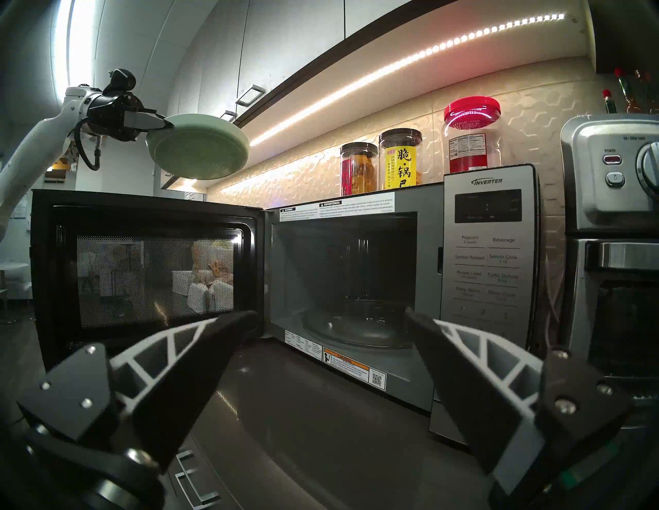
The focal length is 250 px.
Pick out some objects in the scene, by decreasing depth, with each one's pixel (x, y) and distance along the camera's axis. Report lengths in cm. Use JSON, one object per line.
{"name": "gray cabinet", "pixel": [172, 109], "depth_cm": 150.8}
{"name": "gray cabinet", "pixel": [189, 77], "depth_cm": 124.4}
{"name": "gray cabinet", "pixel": [223, 28], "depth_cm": 88.9}
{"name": "black microwave", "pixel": [334, 281], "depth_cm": 72.3}
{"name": "black lid plastic jar", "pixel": [359, 173], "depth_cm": 60.1}
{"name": "gray cabinet", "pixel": [281, 37], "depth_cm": 56.6}
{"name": "glass turntable plate", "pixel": [363, 323], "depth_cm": 53.9}
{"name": "black lid plastic jar", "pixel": [400, 151], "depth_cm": 51.0}
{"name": "red lid plastic jar", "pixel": [472, 129], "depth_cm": 45.2}
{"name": "gray cabinet", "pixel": [359, 14], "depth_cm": 38.7}

